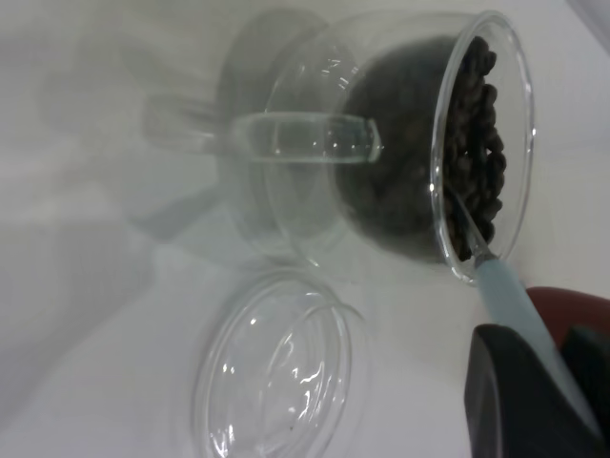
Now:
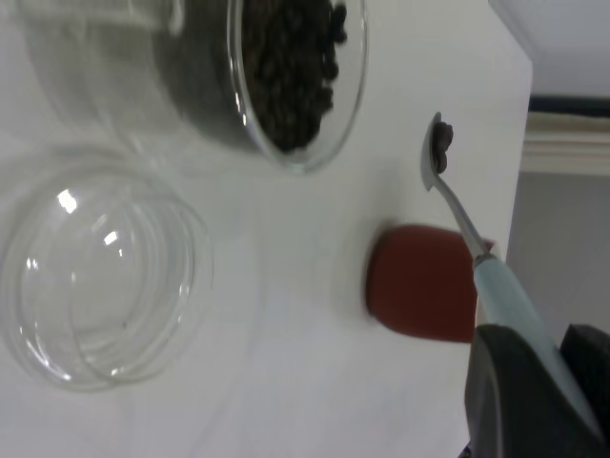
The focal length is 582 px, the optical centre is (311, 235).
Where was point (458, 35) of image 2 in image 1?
[573, 86]
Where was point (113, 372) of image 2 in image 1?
out of view
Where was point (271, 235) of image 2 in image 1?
[410, 315]
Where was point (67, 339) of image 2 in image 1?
[242, 445]
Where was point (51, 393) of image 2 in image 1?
out of view
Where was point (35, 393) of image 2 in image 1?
out of view
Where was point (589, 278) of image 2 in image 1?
out of view
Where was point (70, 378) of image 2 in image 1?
out of view
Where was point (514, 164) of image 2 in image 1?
out of view
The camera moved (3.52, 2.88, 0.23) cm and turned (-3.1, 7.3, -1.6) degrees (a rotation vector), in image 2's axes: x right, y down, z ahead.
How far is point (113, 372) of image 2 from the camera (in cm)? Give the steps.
In image 1: out of view, so can't triangulate
Estimated depth ≈ 24.8 cm
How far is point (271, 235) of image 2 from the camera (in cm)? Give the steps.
In image 1: (410, 315)
Lens distortion: small
Without the rotation = (410, 315) rotated by (3.1, -7.3, 1.6) degrees = (333, 284)
Parallax in x = 333 - 271 = 62 px
Pixels from centre = 333 - 311 = 22 px
Depth = (focal length * move right - pixels from centre * move ahead) / parallax = (582 * 3.52 - 22 * 0.23) / 62 = (2048.64 - 5.06) / 62 = 2043.58 / 62 = 33.0 cm
